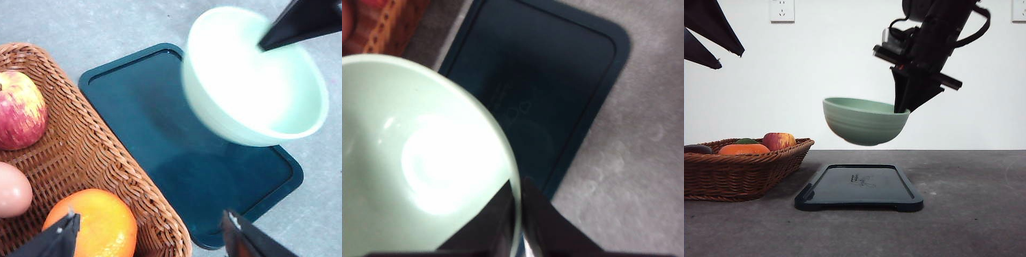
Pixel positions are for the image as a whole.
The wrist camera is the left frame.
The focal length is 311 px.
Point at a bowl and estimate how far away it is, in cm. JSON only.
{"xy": [253, 77], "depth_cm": 33.9}
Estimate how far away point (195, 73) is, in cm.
26.2
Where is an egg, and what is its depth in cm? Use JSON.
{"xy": [1, 189], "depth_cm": 26.7}
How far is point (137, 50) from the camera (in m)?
0.46
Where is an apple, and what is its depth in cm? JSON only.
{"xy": [5, 109], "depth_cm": 27.9}
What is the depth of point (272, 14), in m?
0.56
